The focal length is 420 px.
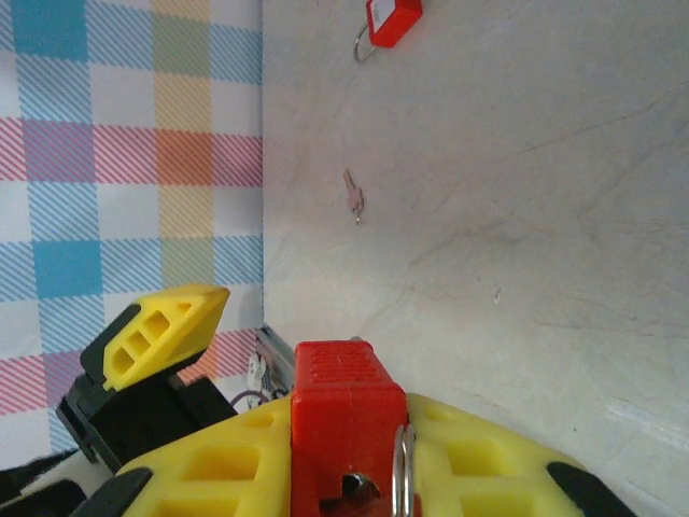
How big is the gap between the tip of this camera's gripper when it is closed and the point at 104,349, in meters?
0.144

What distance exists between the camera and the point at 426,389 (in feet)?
1.102

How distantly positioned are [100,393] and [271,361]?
0.530m

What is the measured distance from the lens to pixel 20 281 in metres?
0.614

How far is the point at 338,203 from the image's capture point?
1.501 ft

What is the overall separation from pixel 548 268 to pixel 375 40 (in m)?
0.231

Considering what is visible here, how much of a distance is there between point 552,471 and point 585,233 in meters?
0.183

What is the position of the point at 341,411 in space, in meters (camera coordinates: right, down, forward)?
(0.000, 0.026, 0.074)

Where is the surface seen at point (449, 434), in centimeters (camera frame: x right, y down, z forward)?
(1.9, 3.0, 7.2)

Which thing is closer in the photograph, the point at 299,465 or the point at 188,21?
the point at 299,465

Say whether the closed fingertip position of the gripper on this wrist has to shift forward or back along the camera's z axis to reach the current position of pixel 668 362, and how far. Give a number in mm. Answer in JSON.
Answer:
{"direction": "forward", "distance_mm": 89}

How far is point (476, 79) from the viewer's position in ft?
0.892

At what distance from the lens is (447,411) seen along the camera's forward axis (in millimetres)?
81

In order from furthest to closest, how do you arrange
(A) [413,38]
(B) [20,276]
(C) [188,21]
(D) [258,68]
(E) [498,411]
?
(D) [258,68] → (C) [188,21] → (B) [20,276] → (A) [413,38] → (E) [498,411]

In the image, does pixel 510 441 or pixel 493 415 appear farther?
pixel 493 415

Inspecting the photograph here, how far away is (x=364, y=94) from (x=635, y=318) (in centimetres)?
29.8

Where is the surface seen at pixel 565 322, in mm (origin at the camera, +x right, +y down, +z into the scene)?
(121, 33, 225)

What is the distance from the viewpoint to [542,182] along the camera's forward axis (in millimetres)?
233

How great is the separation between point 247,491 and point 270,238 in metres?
0.633

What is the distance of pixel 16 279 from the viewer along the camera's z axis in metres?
0.611

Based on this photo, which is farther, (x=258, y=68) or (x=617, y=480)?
(x=258, y=68)

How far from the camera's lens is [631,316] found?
194 millimetres

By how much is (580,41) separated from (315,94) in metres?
0.334

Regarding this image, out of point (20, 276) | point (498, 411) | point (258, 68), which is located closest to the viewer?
point (498, 411)

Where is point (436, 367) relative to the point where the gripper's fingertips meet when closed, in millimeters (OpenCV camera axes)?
(73, 47, 231)

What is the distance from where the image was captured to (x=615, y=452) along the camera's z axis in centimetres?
20.4

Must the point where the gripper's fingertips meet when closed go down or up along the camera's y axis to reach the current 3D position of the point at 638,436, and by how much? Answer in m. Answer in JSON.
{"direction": "down", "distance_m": 0.047}
